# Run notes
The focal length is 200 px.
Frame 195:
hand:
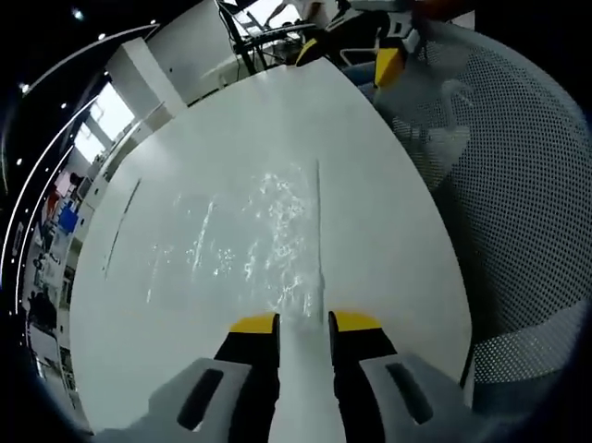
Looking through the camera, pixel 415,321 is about 4.4 inches away.
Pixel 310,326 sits 5.3 inches from the camera.
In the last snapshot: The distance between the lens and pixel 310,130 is 10.1 inches.
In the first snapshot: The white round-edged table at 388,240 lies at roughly 5.9 inches from the camera.
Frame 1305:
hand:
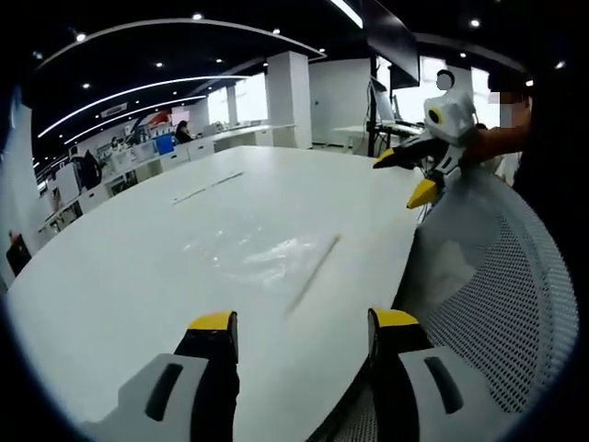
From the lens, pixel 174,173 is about 33.6 inches away.
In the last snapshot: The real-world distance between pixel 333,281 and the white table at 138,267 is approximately 13.8 inches.
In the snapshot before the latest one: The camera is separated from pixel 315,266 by 6.2 inches.
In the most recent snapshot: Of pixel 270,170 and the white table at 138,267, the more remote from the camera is pixel 270,170.
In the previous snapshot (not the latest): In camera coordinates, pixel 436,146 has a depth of 6.5 inches.
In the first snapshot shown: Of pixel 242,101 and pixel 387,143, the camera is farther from pixel 242,101.
